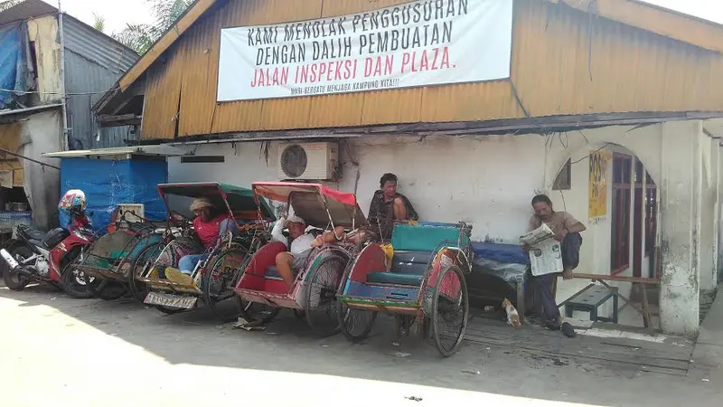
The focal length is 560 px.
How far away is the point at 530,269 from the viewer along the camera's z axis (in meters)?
7.70

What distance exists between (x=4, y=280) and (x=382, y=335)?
7.68m

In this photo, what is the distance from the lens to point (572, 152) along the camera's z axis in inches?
319

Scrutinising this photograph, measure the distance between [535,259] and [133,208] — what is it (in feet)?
24.6

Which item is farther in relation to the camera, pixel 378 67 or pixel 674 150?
pixel 378 67

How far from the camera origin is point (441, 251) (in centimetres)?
623

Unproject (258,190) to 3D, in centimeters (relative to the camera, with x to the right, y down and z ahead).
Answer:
(-131, -17, 713)

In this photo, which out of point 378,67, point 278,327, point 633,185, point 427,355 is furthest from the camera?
point 633,185

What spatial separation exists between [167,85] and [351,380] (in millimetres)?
8065

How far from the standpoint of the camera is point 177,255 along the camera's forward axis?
7.91 m

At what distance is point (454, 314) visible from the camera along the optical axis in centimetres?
662

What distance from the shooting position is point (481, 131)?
26.7ft

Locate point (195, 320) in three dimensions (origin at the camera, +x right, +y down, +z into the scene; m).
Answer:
(-2.34, 1.65, 7.84)

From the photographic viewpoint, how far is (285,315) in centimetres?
823

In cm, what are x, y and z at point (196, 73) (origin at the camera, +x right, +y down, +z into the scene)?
(-322, -253, 1085)

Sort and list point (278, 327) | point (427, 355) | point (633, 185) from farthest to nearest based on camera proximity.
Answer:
point (633, 185) → point (278, 327) → point (427, 355)

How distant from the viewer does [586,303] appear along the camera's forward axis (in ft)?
27.2

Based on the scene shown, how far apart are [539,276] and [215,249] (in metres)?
4.37

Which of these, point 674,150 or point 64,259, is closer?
point 674,150

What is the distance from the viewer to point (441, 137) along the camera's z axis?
8961 mm

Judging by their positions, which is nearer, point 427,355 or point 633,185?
point 427,355

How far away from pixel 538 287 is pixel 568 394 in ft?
8.45

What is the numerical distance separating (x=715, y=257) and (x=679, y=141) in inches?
203
